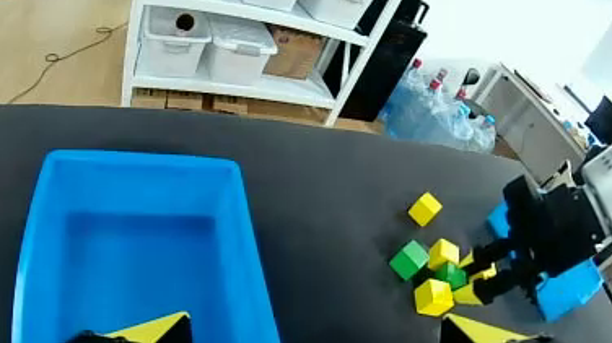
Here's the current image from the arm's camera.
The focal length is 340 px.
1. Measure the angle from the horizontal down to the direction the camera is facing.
~38°.
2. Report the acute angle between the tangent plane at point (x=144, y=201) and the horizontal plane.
~86°.
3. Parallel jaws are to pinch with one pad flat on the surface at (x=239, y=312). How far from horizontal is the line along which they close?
~7°.
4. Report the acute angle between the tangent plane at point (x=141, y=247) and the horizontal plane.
~1°.
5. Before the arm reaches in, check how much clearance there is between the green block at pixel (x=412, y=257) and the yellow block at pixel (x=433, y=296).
~16 millimeters.
